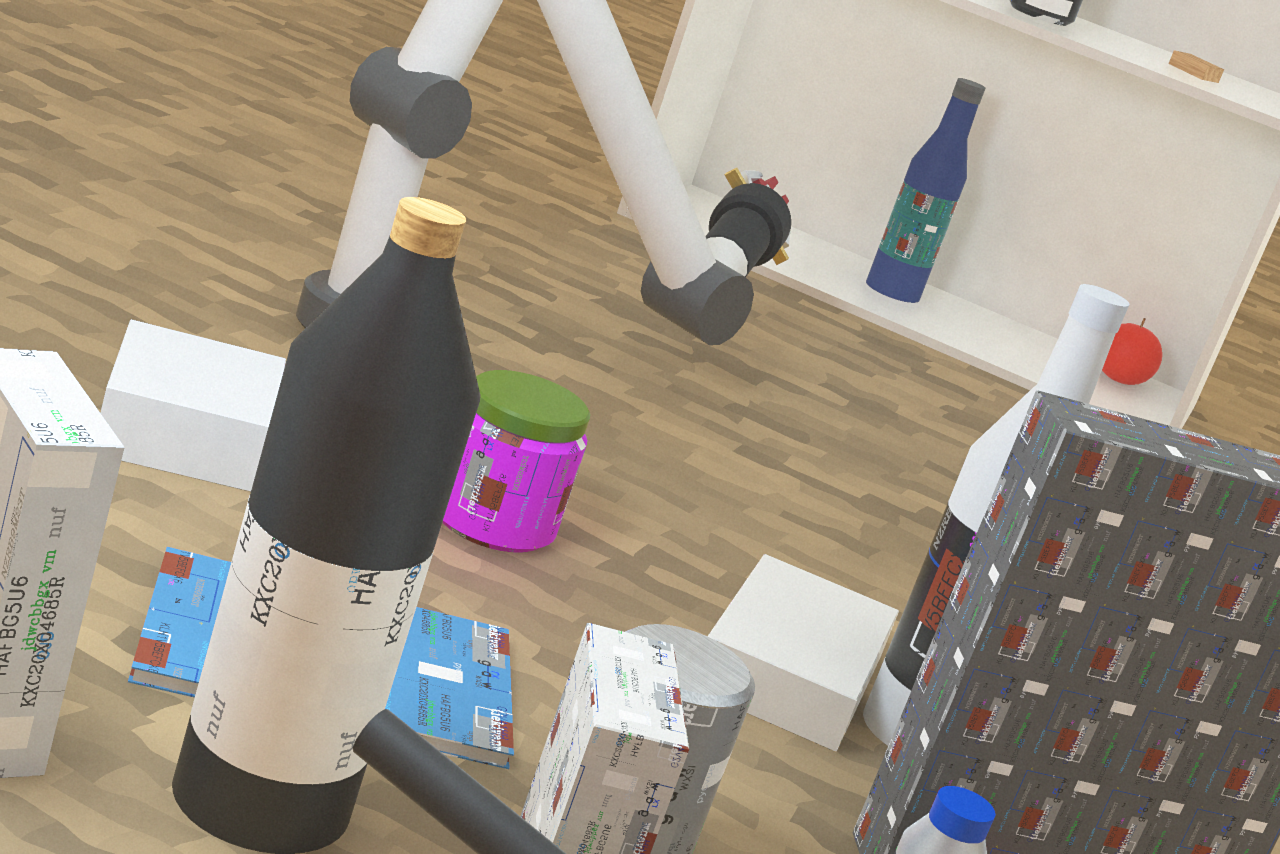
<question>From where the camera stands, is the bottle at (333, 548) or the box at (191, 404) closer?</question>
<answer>The bottle.</answer>
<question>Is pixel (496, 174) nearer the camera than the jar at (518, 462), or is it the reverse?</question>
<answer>The jar at (518, 462).</answer>
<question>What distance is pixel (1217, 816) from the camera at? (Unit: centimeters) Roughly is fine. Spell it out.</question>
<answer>One hundred twelve centimetres.</answer>
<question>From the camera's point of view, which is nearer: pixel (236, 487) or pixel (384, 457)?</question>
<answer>Pixel (384, 457).</answer>
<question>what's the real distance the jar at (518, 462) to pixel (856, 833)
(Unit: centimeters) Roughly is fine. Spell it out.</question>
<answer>Thirty-three centimetres.</answer>
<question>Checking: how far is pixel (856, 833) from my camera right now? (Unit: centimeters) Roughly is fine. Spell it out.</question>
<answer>One hundred sixteen centimetres.</answer>
